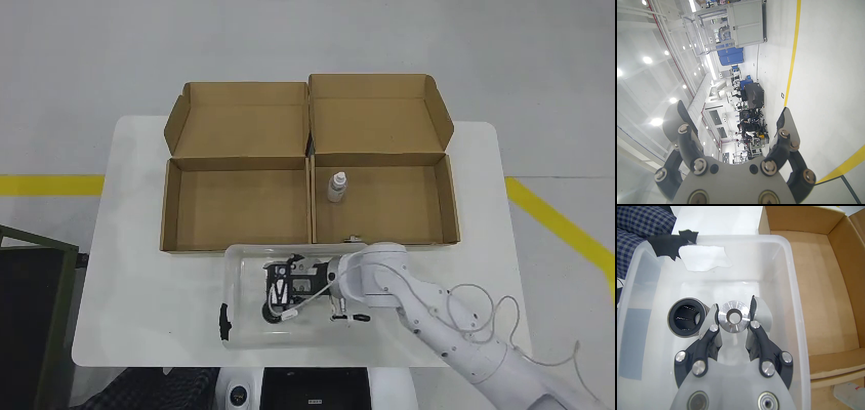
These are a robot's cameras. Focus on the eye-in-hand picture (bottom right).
How far is the spot at pixel (813, 218) located from the spot at pixel (700, 352)? [cm] No need to be exact.
about 35 cm
How far is the black-bored linear bearing @ (684, 319) located from the spot at pixel (748, 252)? [cm] No need to be exact.
about 13 cm
How far is the spot at pixel (644, 369) located from the spot at pixel (694, 245)? [cm] No need to be exact.
about 24 cm
How far is the spot at pixel (722, 311) located from the spot at pixel (809, 351)? [cm] No need to be exact.
about 19 cm
